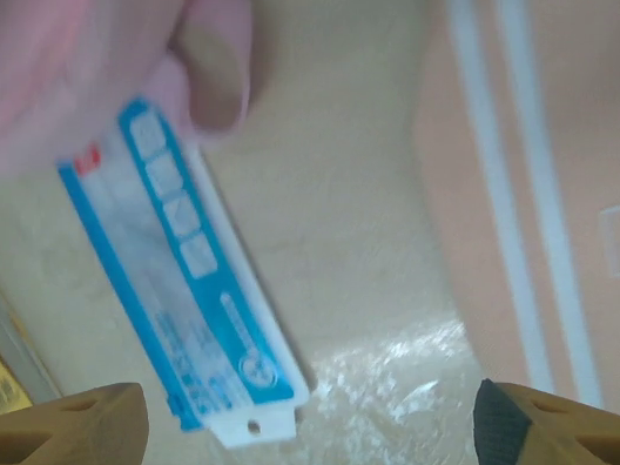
Prompt: Quick question, how long is the packet in cm?
Response: It's about 17.4 cm long.

Prompt: Range to the pencil case in cm?
Response: It's roughly 14.7 cm from the lens.

Prompt: Depth of the packet from the viewer in cm?
Response: Estimated at 22.4 cm.

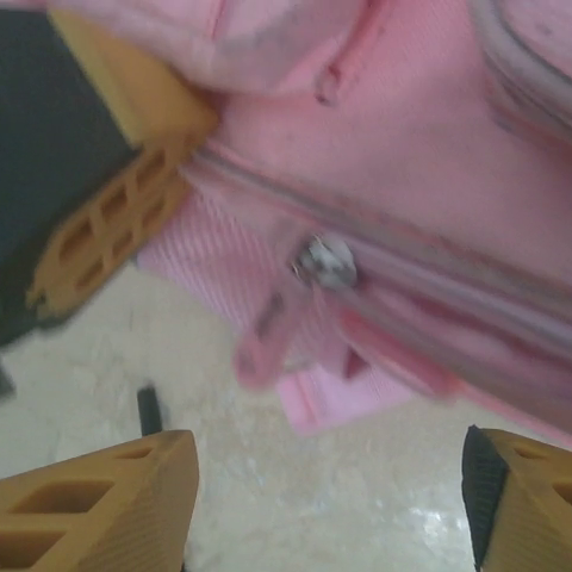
Prompt: Range to the metal zip slider in cm?
Response: It's roughly 10.9 cm from the lens.

